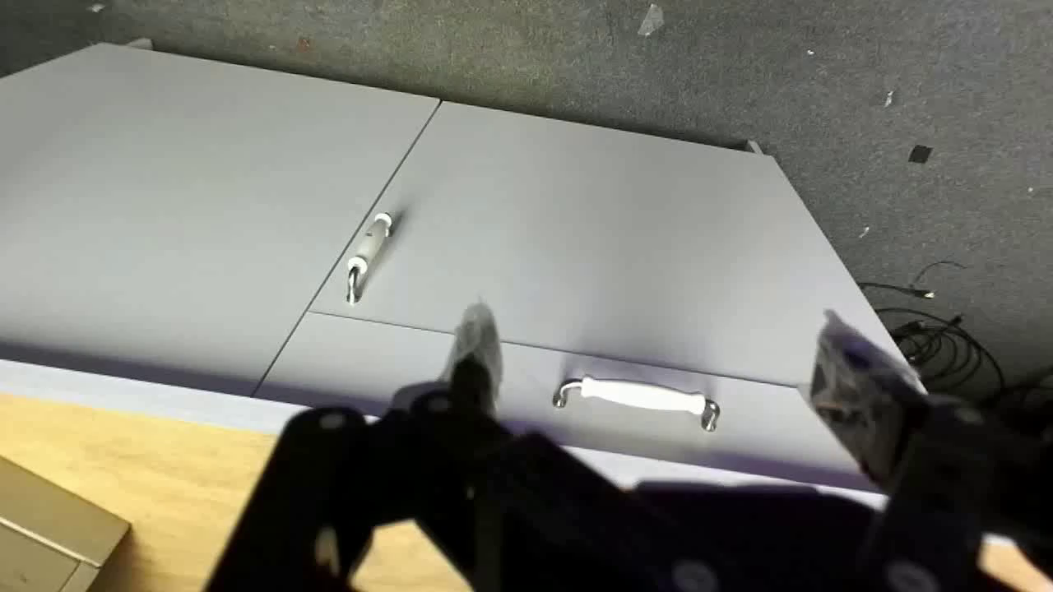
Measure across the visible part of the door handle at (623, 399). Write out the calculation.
True size ~ 12.9 cm
Edges: (559, 389), (719, 414)
Apparent size = sqrt((719 - 559)**2 + (414 - 389)**2) = 162 px
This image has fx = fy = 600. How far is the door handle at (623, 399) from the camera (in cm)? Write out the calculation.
Distance from the camera = focal length * true size / apparent size = 600 * 12.9 / 162 = 47.8 cm
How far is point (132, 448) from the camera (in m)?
0.406
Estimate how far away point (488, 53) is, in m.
1.019
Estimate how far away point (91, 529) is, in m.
0.432
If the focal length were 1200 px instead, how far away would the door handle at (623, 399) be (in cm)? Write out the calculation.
Distance from the camera = focal length * true size / apparent size = 1200 * 12.9 / 162 = 95.6 cm
